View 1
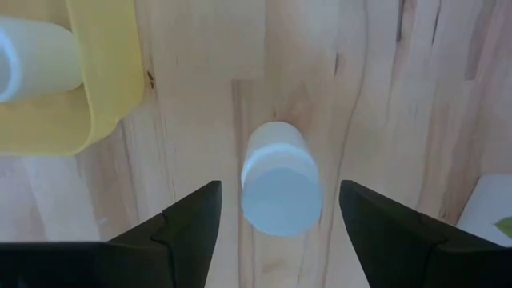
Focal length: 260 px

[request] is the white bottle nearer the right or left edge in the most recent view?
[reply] left
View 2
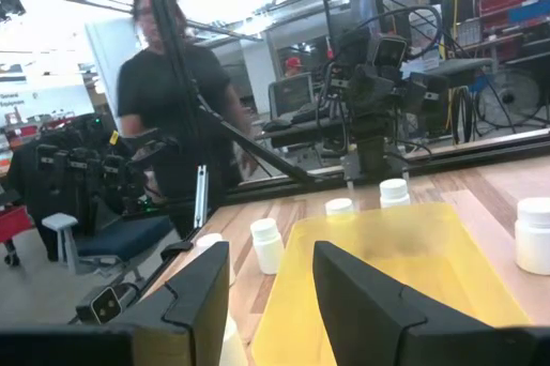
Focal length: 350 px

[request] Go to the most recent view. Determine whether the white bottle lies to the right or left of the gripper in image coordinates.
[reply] right
